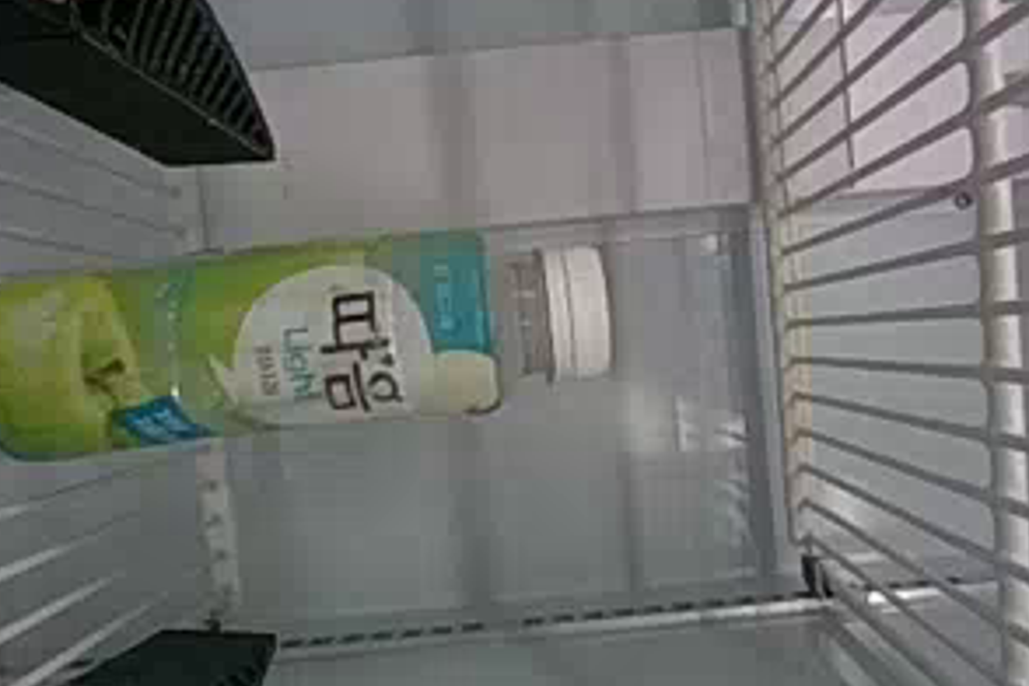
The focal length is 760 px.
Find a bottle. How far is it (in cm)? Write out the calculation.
Location: (271, 337)
Edge pixels: (276, 246), (295, 423)
Size in the image = sqrt((295 - 276)**2 + (423 - 246)**2) = 178 px
Physical size ~ 5.1 cm
Depth = focal length * physical size / size in the image = 760 * 5.1 / 178 = 21.8 cm
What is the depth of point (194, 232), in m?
0.362
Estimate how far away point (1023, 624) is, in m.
0.199
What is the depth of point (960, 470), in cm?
39.0
